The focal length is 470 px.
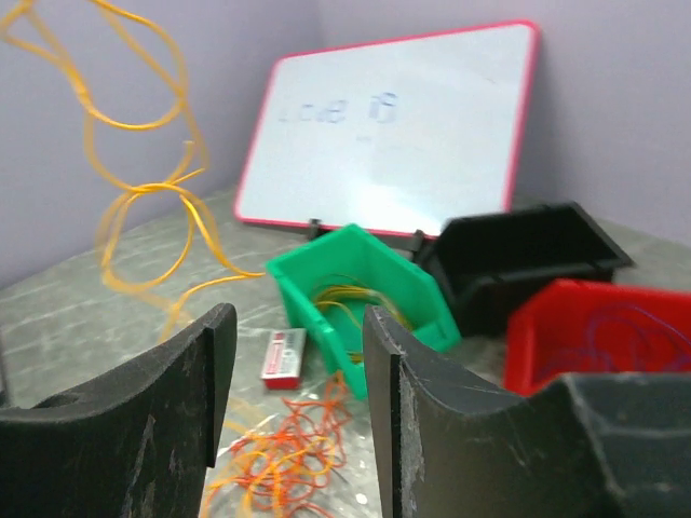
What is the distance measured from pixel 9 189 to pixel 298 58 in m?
0.498

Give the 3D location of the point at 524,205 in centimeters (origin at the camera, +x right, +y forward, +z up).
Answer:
(25.6, 68.9, 7.7)

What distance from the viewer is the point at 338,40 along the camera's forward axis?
0.894 metres

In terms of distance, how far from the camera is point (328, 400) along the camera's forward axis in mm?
453

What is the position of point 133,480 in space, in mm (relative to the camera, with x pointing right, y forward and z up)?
(-30, 64, -31)

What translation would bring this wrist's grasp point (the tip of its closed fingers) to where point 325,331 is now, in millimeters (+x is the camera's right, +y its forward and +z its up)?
(-4, 270, -47)

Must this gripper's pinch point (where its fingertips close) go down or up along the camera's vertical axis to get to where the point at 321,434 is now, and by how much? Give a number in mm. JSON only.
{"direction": "down", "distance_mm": 141}

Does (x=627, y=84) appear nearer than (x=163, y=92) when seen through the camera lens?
Yes

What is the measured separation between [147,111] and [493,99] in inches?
21.55

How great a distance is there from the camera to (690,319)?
401 mm

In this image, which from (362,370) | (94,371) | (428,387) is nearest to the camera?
(428,387)

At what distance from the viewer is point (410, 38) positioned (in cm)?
68.0

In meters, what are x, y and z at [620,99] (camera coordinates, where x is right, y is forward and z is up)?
(0.319, 0.561, 0.186)

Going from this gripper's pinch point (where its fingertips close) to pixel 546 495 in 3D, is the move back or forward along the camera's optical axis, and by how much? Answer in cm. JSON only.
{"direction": "back", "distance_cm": 10.9}

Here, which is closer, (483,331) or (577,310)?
(577,310)

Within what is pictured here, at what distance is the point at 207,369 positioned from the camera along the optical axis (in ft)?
0.352

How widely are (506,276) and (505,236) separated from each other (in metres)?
0.116

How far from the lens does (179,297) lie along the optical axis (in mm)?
617

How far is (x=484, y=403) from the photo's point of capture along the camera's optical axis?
0.068m

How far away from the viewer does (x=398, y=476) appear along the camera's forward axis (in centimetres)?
8.6

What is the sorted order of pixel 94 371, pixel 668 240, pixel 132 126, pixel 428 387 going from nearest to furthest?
1. pixel 428 387
2. pixel 94 371
3. pixel 668 240
4. pixel 132 126

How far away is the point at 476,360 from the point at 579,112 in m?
0.355

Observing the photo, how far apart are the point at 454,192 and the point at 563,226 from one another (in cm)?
12.9

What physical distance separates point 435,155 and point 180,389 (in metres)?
0.569

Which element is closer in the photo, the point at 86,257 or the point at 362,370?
the point at 362,370

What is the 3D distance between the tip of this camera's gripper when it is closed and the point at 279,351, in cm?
35.7

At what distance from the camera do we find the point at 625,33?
527 millimetres
